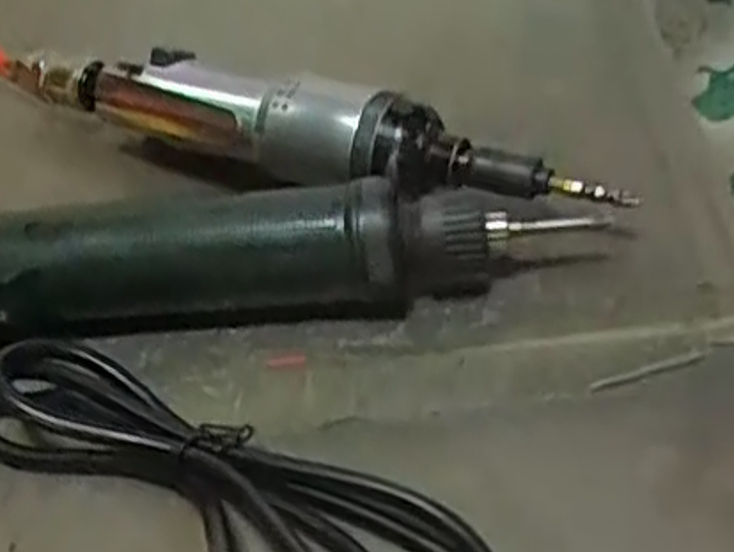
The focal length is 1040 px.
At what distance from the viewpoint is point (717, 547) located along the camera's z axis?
285mm

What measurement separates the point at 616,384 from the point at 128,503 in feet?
0.502

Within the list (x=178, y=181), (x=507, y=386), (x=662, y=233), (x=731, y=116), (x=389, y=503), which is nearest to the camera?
(x=389, y=503)

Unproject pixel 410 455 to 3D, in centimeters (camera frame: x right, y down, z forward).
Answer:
(1.3, 5.4, 31.3)

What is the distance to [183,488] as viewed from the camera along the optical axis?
29.8 centimetres

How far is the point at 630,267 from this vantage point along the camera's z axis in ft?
1.178

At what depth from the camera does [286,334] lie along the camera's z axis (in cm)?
35.6

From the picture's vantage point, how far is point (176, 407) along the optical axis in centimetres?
33.1

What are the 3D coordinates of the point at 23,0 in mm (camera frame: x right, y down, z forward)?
(-185, -148, 555)

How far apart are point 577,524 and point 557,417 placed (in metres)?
0.035

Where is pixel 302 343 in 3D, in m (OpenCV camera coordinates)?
(-0.022, 0.023, 0.352)

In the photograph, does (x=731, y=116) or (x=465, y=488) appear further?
(x=731, y=116)

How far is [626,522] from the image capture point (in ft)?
0.967

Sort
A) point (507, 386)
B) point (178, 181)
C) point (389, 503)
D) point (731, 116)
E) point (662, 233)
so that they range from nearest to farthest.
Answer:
point (389, 503)
point (507, 386)
point (662, 233)
point (178, 181)
point (731, 116)

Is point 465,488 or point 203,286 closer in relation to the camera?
point 465,488

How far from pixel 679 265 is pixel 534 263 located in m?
0.049

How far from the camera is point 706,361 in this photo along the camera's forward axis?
0.324 meters

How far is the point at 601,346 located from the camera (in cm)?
33.3

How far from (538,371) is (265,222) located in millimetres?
104

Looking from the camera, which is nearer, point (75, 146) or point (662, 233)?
point (662, 233)

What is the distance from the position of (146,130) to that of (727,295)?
0.237 m

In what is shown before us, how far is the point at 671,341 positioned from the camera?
1.085ft

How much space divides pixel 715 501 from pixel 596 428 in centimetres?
3.9
